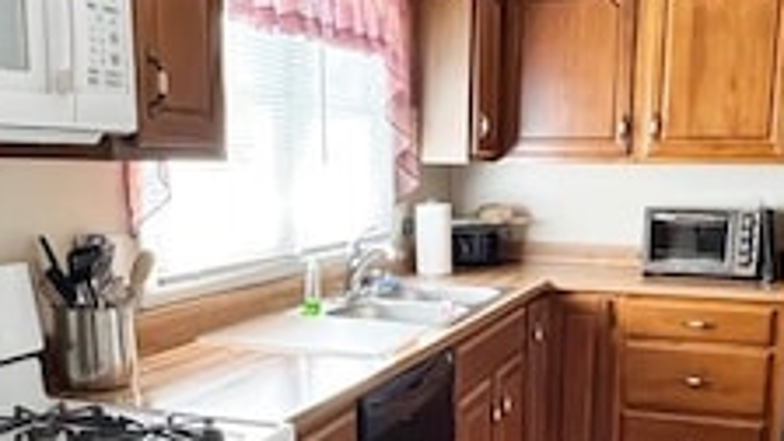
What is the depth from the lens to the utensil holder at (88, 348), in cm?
187.7
